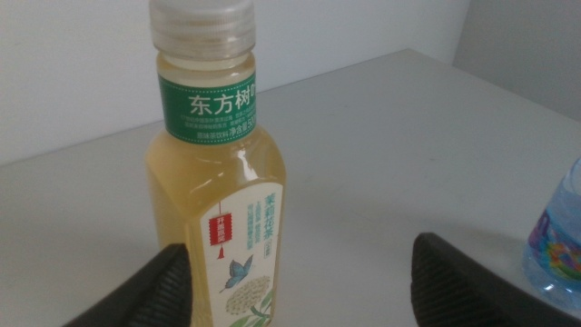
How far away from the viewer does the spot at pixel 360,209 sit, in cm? In this image, the depth of the spot at pixel 360,209 is roughly 36.6 cm.
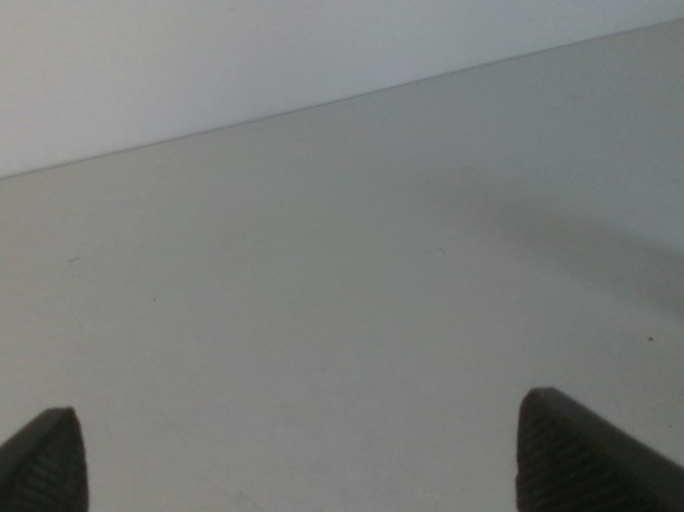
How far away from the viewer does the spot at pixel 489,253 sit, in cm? In this image, the depth of the spot at pixel 489,253 is roughly 54.1 cm.
